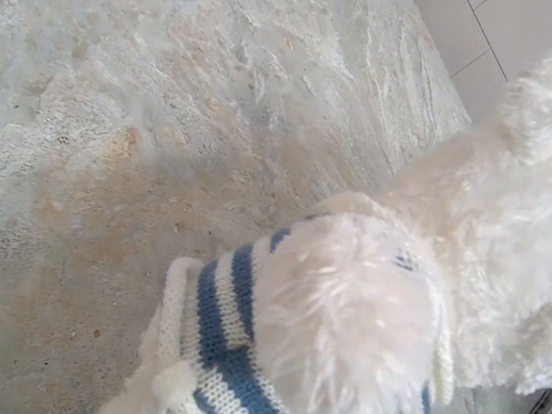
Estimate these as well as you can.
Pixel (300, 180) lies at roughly 413 mm from the camera.
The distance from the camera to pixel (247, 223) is 354 mm.
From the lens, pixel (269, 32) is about 471 mm away.
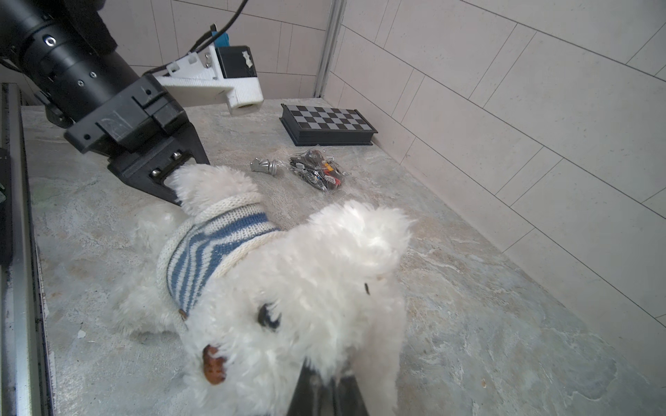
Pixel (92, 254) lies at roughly 294 mm from the camera.
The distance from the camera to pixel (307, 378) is 72 mm.
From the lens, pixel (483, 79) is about 492 mm away.
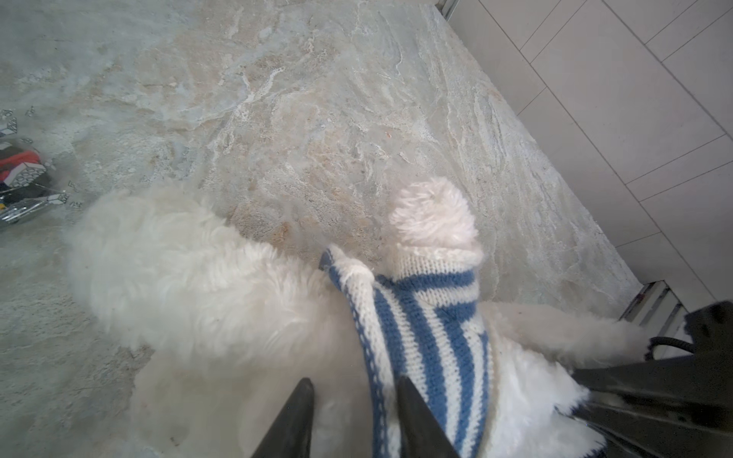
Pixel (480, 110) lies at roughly 505 mm from the camera.
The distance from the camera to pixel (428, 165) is 400 mm.
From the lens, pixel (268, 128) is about 330 mm away.
